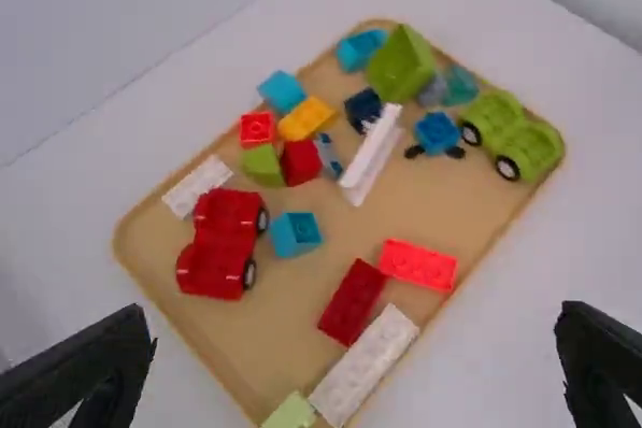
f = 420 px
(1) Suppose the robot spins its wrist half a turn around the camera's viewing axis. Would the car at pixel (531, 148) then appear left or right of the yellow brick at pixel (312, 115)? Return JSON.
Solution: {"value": "left"}
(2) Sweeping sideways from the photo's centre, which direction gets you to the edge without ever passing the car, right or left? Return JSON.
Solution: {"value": "left"}
